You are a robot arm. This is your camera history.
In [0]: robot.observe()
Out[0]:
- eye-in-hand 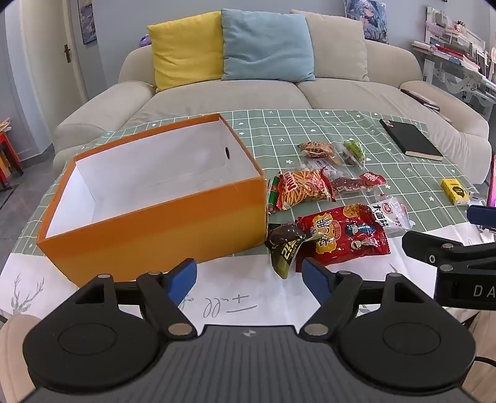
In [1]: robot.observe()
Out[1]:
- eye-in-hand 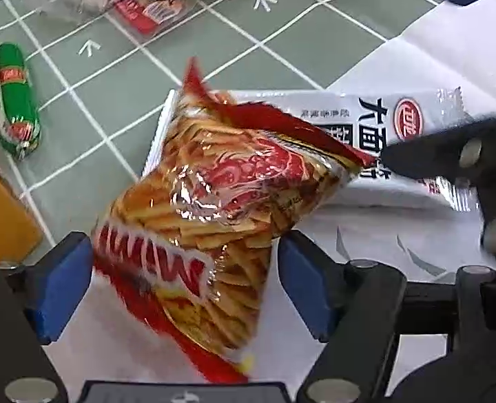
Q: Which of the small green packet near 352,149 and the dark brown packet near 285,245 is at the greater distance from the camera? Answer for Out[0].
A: small green packet
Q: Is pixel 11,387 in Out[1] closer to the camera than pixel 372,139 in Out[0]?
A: yes
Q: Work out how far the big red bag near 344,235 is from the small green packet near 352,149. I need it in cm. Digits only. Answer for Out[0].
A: 23.0
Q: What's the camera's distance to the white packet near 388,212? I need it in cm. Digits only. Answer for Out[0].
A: 29.8
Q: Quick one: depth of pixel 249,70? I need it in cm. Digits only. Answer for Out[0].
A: 92.6
